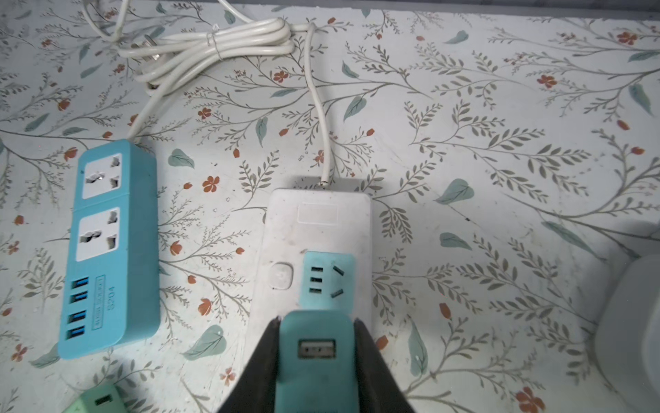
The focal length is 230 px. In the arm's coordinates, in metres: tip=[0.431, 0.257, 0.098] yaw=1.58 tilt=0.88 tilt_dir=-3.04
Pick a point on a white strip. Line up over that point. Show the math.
White strip: pixel (285, 229)
Where the gripper would land: (315, 333)
Offset right in the image ~ -0.027 m
Offset up in the image ~ 0.057 m
Image right, in the arm's axes = (cos(yaw), sin(yaw)) = (cos(1.58), sin(1.58)) = (-0.009, 1.000)
Image up, in the arm's axes = (-sin(yaw), cos(yaw)) = (-1.000, -0.009)
Move = offset right * image right + offset up * image up = -0.027 * (-0.009, 1.000) + 0.057 * (-1.000, -0.009) = (-0.057, -0.028) m
New position = tip + move = (0.431, 0.257) + (-0.057, -0.028) = (0.374, 0.229) m
Distance to move = sqrt((-0.057)**2 + (-0.028)**2) = 0.064 m
Already lined up (within 0.02 m)? 0.064 >= 0.02, so no
